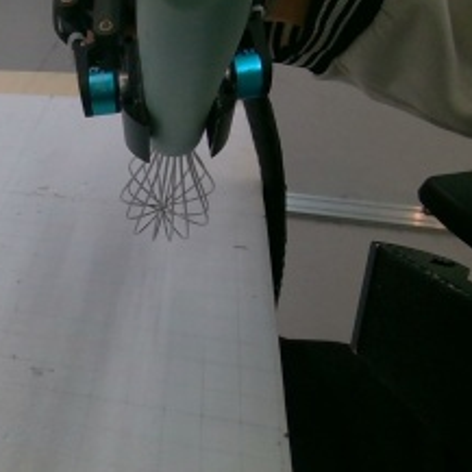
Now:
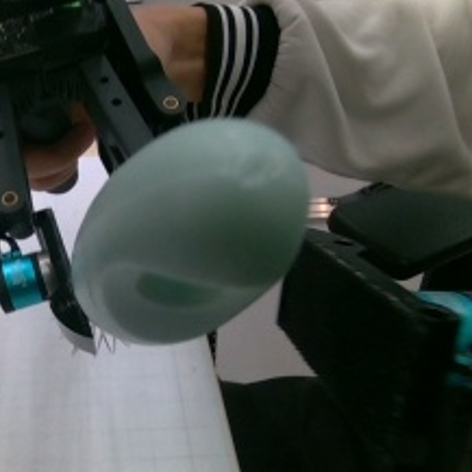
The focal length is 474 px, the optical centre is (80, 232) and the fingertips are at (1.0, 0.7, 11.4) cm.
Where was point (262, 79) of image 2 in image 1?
[372, 4]
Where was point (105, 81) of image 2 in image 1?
out of view
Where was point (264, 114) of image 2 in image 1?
[367, 43]
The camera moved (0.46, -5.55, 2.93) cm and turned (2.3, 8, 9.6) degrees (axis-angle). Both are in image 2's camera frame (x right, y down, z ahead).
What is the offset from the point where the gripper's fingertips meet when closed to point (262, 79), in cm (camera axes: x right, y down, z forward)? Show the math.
In image 1: (372, 4)
Lens distortion: small
With the camera's turn undone = (372, 4) rotated by (-2.3, -8, -9.6) degrees = (247, 5)
Parallax in y = 5 − 79 = -74 px
Pixels from centre = 5 − 232 = -227 px
Depth = (focal length × move down − pixels from centre × move ahead) ÷ parallax = (474 × (-5.55) − (-227) × 2.93) ÷ (-74) = (-2630.7 − (-665.11)) ÷ (-74) = -1965.59 ÷ (-74) = 26.6 cm
Right of the camera = (x − centre x) × depth ÷ focal length = (262 − 80) × 26.6 ÷ 474 = 10.2 cm
Down from the camera = (y − centre y) × depth ÷ focal length = (79 − 232) × 26.6 ÷ 474 = -8.6 cm
Offset = (right, down, depth) − fingertips = (10.2, -8.6, 26.6) − (1.0, 0.7, 11.4) = (9.2, -9.3, 15.2) cm
If I closed now, would that point be between the fingertips? no
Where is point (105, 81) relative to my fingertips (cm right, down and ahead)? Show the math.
In image 1: out of view, so can't triangulate
Estimated depth ≈ 17.2 cm
Right of the camera = (x − centre x) × depth ÷ focal length = (105 − 80) × 17.2 ÷ 474 = 0.9 cm
Down from the camera = (y − centre y) × depth ÷ focal length = (81 − 232) × 17.2 ÷ 474 = -5.5 cm
Offset = (right, down, depth) − fingertips = (0.9, -5.5, 17.2) − (1.0, 0.7, 11.4) = (-0.1, -6.2, 5.8) cm
If I closed now, would that point be between the fingertips? no
